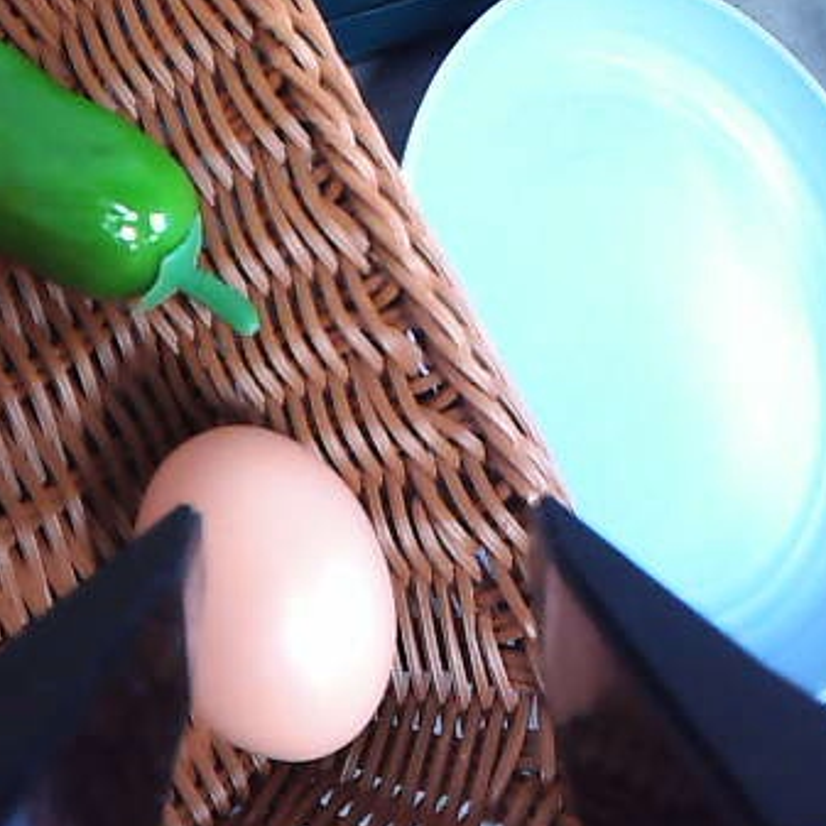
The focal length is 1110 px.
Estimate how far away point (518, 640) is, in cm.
22.2
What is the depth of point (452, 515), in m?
0.218
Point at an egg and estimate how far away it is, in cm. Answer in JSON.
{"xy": [287, 589], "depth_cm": 19.1}
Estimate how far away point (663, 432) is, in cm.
31.9
